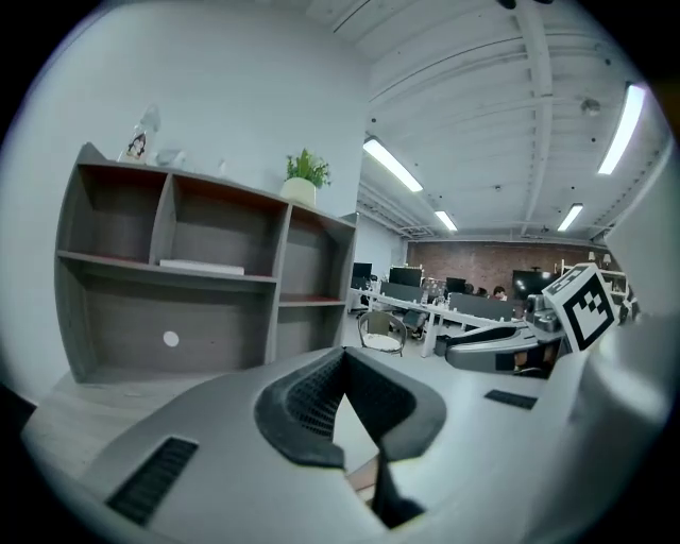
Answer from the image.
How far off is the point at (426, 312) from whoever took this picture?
2.72 meters.
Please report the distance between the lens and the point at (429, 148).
1.67 meters.
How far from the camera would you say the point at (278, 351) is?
0.53 meters.
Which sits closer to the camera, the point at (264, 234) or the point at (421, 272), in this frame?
The point at (264, 234).
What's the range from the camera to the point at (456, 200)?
2.72 meters.
